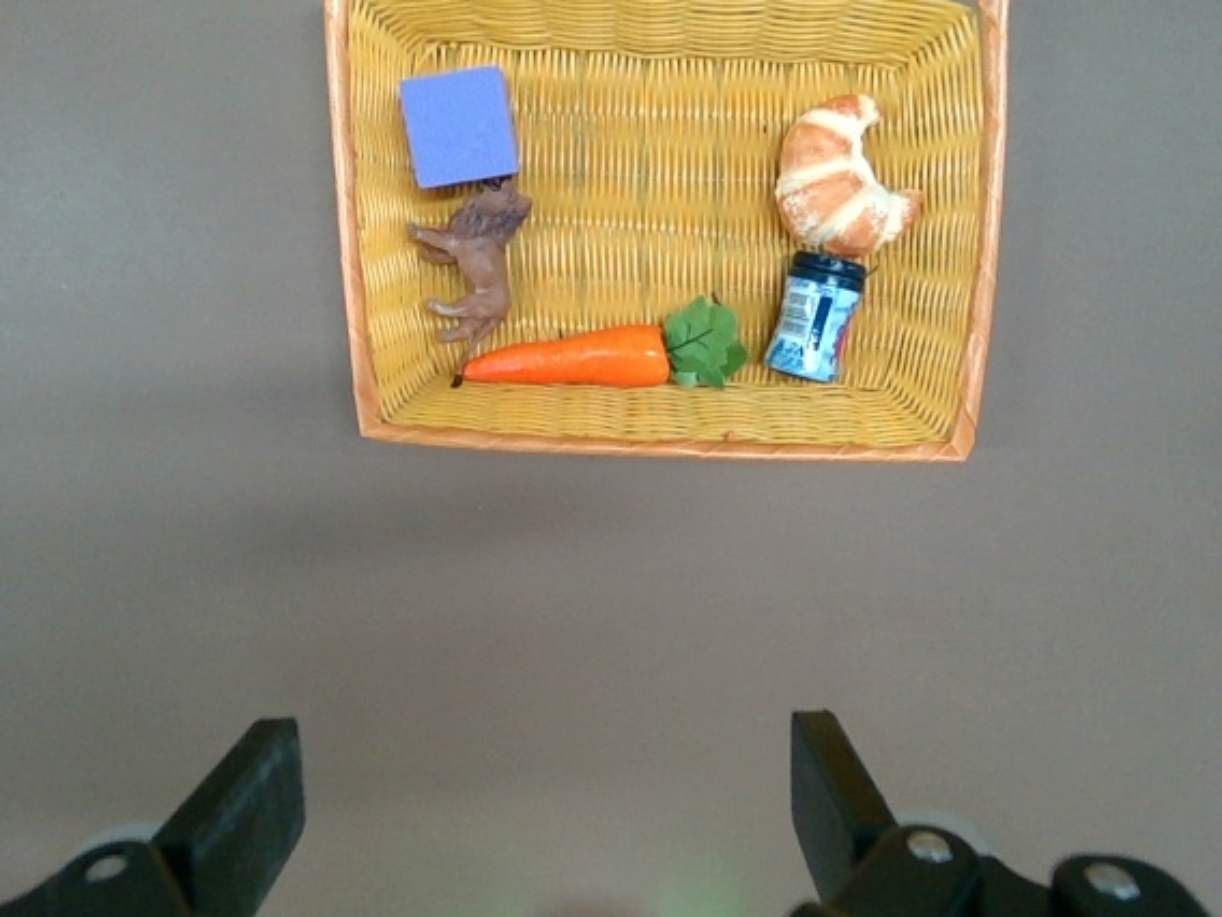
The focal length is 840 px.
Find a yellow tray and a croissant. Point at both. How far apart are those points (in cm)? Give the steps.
Yellow tray: at (659, 76), depth ≈ 53.7 cm
Croissant: at (837, 209), depth ≈ 51.0 cm
Difference in the image plane ≈ 14.3 cm
Depth difference = 53.7 - 51.0 = 2.7 cm
Distance = √(difference in the image plane² + depth difference²) = √(14.3² + 2.7²) = 14.6 cm
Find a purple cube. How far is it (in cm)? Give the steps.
Pixel: (459, 119)
Opposite edges: (450, 71), (468, 182)
Size in pixels = √((468 - 450)² + (182 - 71)²) = 112 px
Actual size ≈ 6.3 cm
Distance from the camera = focal length · actual size / size in pixels = 840 · 6.3 / 112 = 47.2 cm
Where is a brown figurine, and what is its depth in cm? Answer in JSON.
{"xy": [474, 242], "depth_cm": 53.3}
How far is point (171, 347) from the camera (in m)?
0.58
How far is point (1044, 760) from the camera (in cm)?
63.2
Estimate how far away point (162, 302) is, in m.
0.57
